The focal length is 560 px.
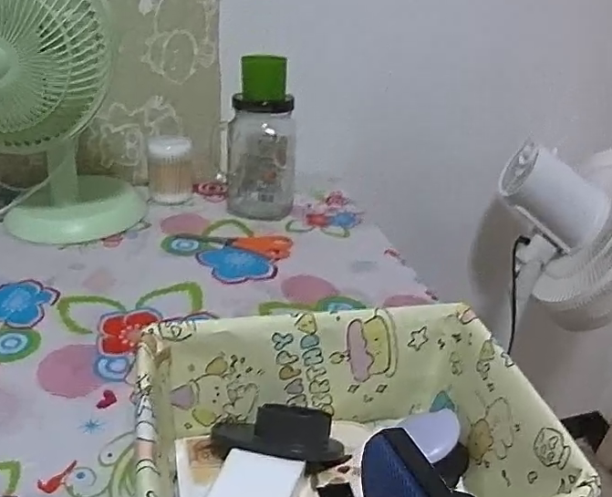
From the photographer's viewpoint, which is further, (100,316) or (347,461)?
(100,316)

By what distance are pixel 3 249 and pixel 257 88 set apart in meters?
0.330

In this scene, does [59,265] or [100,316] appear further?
[59,265]

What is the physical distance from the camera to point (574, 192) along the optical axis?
72.8 cm

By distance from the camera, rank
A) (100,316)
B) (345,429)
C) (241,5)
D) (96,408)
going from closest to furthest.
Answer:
(345,429)
(96,408)
(100,316)
(241,5)

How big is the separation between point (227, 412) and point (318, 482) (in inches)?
2.69

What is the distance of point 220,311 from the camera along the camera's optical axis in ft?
1.564

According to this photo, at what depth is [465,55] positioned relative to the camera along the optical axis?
791 millimetres

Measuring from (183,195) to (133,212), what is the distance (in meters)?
0.082

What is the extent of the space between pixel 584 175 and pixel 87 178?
0.727 metres

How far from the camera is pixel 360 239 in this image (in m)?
0.634

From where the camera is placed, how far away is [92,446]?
0.320 metres

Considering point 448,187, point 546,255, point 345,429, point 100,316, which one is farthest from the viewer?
point 448,187

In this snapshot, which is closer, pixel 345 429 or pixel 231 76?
pixel 345 429

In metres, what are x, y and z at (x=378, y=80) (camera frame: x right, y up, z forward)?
(0.112, 0.234, 0.772)

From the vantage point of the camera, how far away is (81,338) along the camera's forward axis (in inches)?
16.45

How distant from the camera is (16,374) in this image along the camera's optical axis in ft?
1.212

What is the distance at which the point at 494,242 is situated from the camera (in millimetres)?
953

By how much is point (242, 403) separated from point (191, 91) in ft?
1.669

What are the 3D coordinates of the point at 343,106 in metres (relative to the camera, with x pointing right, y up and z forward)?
(0.058, 0.197, 0.774)

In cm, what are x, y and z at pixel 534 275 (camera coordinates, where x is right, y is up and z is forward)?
(34.8, -3.6, 79.9)

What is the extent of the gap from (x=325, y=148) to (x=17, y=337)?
0.514 meters

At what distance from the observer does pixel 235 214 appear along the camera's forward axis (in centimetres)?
66.3
